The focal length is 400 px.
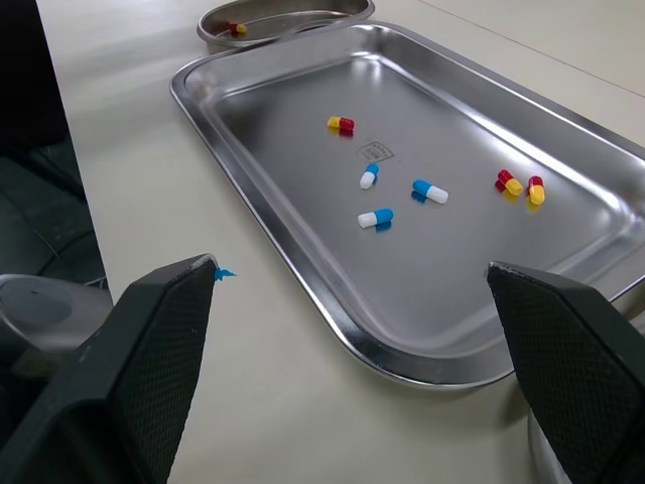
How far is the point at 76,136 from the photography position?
0.299 meters

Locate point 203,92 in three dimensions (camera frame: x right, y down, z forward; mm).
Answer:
(-94, -118, 305)

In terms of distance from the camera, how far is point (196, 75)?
0.990 ft

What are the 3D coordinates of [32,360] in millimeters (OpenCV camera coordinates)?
(-239, 96, 319)

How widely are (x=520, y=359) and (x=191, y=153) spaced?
0.823ft

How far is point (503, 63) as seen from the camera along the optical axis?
0.361 meters

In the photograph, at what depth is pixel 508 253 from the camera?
204 mm

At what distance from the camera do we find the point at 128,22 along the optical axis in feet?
1.517

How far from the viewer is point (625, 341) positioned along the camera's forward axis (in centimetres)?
6.3

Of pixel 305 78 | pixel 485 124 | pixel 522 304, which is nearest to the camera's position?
pixel 522 304

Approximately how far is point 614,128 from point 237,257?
0.944 ft

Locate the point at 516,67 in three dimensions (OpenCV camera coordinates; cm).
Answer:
(17.7, -16.2, 35.5)

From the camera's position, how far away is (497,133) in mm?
277

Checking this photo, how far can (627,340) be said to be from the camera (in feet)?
0.208

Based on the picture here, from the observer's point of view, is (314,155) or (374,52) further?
(374,52)

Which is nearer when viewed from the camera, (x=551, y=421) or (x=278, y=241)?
(x=551, y=421)

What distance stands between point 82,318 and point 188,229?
0.216m

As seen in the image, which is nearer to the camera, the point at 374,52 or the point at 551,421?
the point at 551,421

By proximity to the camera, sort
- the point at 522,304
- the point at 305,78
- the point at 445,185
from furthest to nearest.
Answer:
1. the point at 305,78
2. the point at 445,185
3. the point at 522,304

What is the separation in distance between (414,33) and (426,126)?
0.383ft

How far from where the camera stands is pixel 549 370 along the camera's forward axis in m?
0.077

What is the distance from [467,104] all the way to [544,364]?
267mm

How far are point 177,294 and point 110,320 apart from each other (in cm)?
1.3
